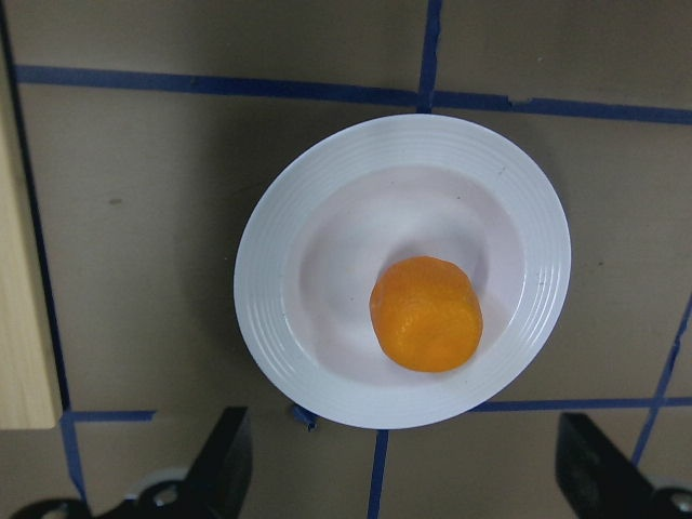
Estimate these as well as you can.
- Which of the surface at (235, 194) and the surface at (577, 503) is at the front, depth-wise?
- Weighing the surface at (235, 194) against the surface at (577, 503) for camera distance, the nearer is the surface at (577, 503).
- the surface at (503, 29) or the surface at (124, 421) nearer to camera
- Between the surface at (503, 29) and the surface at (124, 421), the one that comes first in depth is the surface at (503, 29).
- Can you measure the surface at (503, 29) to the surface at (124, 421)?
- The estimated distance from the surface at (124, 421) to the surface at (503, 29) is 37.5 centimetres.
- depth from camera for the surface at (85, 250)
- In camera coordinates, the surface at (85, 250) has a depth of 32.2 centimetres.
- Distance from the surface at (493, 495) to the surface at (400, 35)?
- The distance from the surface at (400, 35) to the surface at (493, 495) is 39.4 centimetres.
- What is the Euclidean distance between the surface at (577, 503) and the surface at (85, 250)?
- The estimated distance from the surface at (85, 250) to the surface at (577, 503) is 30.6 centimetres.
